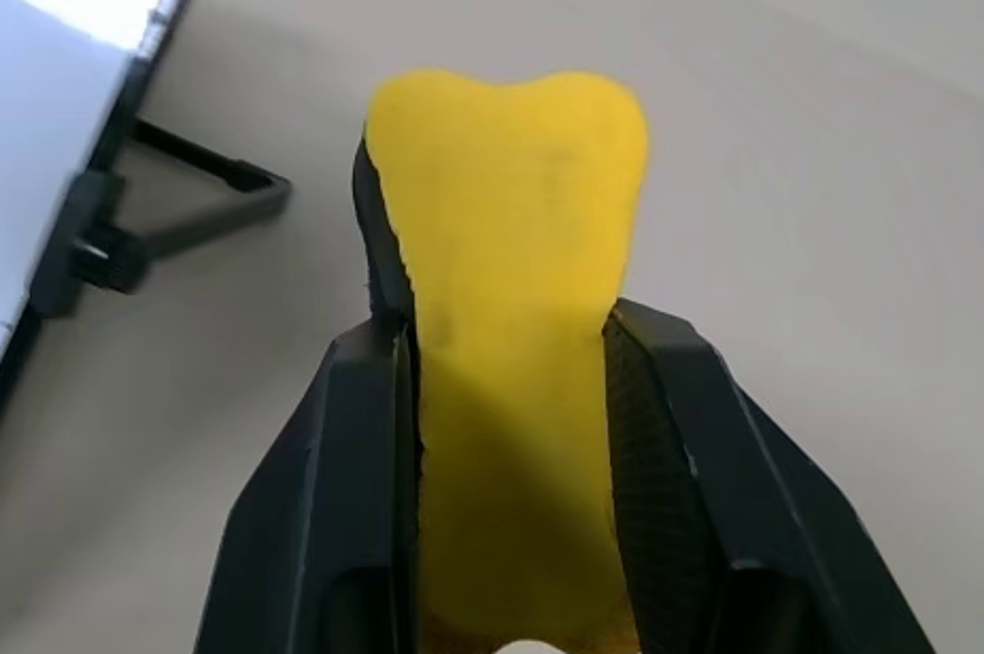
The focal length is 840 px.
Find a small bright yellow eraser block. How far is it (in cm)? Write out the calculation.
Location: (509, 181)
Edge pixels: (506, 85), (506, 642)
Size in pixels = 642 − 85 = 557 px
Physical size ≈ 6.5 cm
Distance from the camera = focal length × physical size / size in pixels = 840 × 6.5 / 557 = 9.8 cm
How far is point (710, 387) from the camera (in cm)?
7.5
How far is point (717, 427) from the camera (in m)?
0.070
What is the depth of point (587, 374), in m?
0.095
